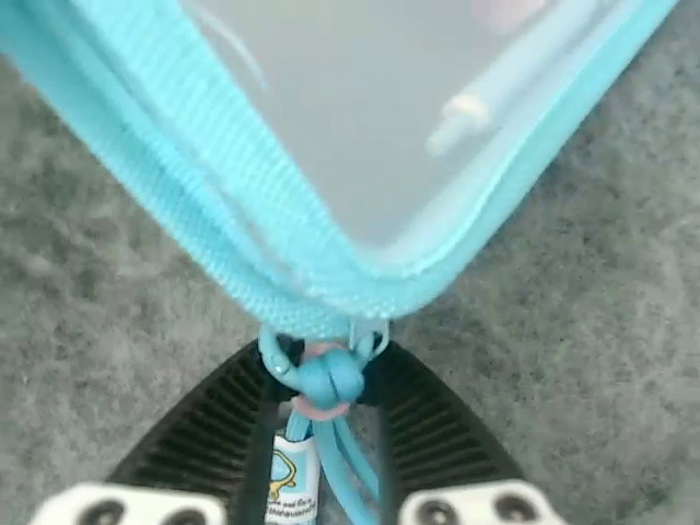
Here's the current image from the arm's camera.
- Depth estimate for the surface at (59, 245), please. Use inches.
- 6.0 inches
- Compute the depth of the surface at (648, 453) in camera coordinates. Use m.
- 0.172 metres
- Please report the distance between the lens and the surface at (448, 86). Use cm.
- 17.1 centimetres
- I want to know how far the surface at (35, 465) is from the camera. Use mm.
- 151 millimetres
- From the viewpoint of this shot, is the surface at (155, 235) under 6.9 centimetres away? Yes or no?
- No
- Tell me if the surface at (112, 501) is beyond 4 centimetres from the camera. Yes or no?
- Yes
